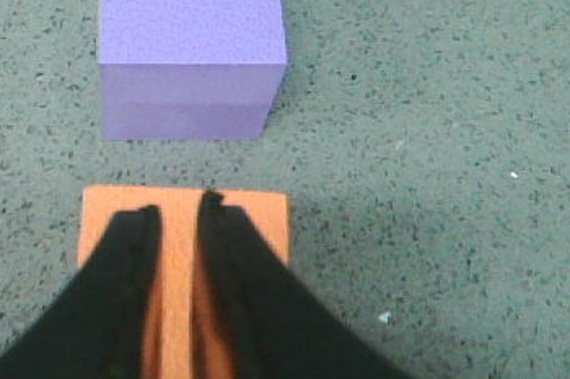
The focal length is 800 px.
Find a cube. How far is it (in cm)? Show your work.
Location: (192, 52)
Edge pixels: (100, 26), (282, 26)
Apparent size = 282 - 100 = 182 px
Physical size: about 5.9 cm
Distance = focal length * physical size / apparent size = 800 * 5.9 / 182 = 25.9 cm
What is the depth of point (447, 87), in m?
0.322
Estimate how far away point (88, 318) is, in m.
0.082
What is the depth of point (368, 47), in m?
0.329
